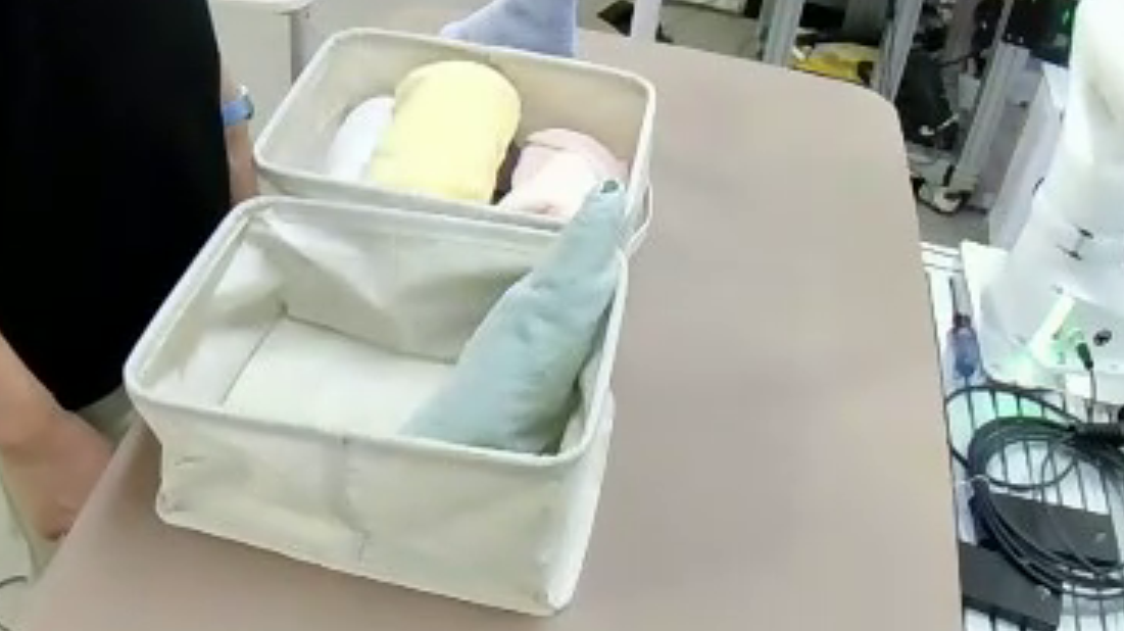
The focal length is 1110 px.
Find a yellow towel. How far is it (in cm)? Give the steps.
Location: (454, 120)
Edge pixels: (395, 112), (507, 153)
Size in pixels = √((507 − 395)² + (153 − 112)²) = 119 px
Actual size ≈ 9.4 cm
Distance = focal length × actual size ÷ size in pixels = 1110 × 9.4 ÷ 119 = 87.7 cm
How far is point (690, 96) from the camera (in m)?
1.149
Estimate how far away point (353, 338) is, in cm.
83.4
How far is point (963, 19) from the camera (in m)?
2.533
